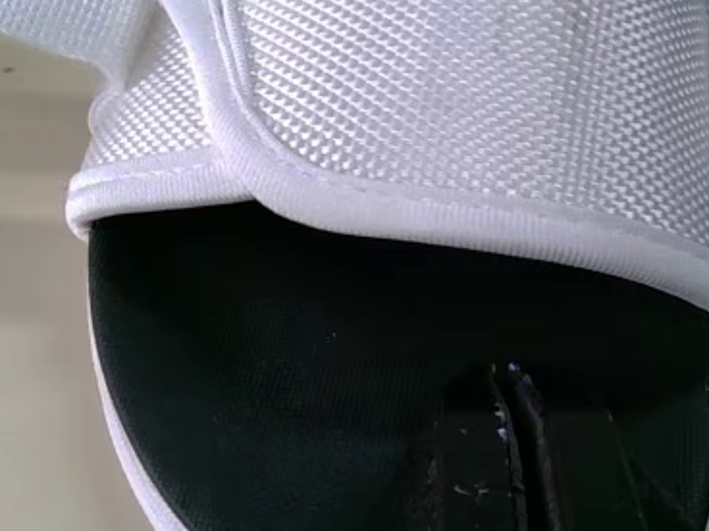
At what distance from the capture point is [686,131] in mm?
97

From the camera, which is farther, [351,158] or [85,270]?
[85,270]

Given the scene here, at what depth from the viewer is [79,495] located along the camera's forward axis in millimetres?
107

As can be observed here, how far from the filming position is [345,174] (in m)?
0.089

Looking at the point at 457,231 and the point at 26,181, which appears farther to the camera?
the point at 26,181

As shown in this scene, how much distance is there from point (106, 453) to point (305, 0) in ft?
0.225

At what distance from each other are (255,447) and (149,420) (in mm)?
16

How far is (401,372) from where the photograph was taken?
0.340ft

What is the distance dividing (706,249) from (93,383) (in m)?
0.090

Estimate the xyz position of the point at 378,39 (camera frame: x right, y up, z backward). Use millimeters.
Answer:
(3, 28, -96)

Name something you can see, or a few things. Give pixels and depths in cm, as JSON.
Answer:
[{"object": "black footbed", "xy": [388, 385], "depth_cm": 10.3}]

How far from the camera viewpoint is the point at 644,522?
60 mm

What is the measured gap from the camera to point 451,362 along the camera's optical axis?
0.103 metres

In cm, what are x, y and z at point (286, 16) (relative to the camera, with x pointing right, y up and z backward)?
(-0.8, 3.2, -10.1)

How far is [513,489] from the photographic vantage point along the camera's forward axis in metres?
0.065

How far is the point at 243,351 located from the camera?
4.27 inches
